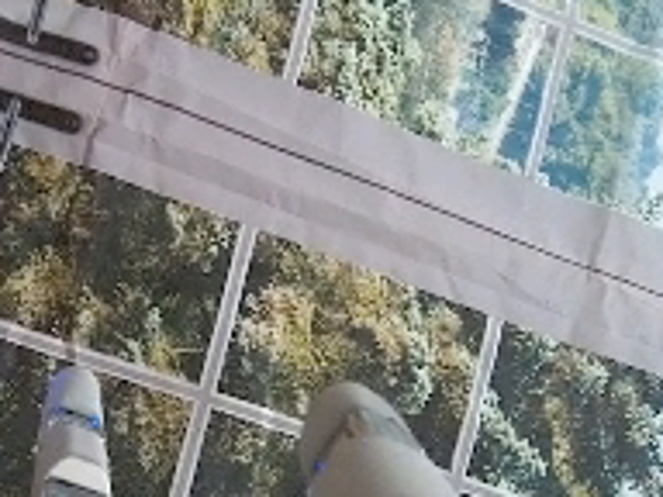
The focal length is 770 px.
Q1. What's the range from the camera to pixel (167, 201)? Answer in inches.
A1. About 21.1 inches.

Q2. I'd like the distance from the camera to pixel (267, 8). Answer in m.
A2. Looks like 0.591 metres.

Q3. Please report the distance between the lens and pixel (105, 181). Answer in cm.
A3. 52.0 centimetres.

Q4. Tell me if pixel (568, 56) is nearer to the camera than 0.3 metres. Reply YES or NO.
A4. NO

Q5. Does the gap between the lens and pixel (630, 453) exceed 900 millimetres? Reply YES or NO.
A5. NO

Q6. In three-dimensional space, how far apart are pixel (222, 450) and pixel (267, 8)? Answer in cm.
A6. 29.4 centimetres or so.

